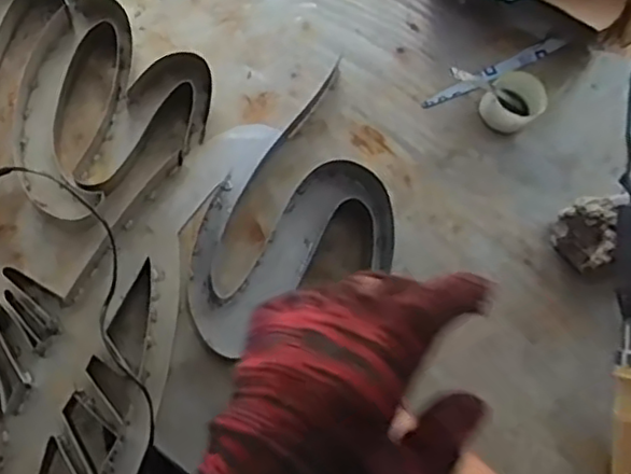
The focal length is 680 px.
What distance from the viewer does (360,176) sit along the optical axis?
886 mm

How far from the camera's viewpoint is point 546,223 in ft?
3.076

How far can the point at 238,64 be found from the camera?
3.016 ft

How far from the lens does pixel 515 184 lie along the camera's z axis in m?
0.967

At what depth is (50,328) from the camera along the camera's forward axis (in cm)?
76.8

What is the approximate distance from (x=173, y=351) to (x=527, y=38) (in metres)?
0.663

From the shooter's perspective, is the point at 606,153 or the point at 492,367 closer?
the point at 492,367

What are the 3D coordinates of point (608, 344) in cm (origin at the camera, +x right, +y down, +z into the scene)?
(32.0, 11.1, 89.5)

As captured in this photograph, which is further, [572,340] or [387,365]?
[572,340]

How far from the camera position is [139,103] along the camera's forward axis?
860 mm

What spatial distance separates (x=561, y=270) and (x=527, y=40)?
33.4 centimetres

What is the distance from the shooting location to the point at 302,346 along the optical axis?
0.312m

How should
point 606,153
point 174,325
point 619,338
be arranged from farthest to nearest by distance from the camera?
point 606,153 → point 619,338 → point 174,325

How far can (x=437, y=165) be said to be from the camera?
93.7 cm

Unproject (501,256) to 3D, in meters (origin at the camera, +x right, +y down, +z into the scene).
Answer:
(0.215, 0.016, 0.914)

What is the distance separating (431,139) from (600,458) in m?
0.399

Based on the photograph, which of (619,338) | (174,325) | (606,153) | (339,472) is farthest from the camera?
(606,153)

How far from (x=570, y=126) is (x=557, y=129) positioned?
0.76 inches

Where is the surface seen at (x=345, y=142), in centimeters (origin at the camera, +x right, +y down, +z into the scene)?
(3.3, -12.9, 92.0)

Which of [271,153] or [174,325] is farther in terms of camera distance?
[271,153]

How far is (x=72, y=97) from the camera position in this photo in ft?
2.821

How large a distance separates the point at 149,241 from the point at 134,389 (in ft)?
0.575

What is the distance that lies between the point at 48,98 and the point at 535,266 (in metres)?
0.651
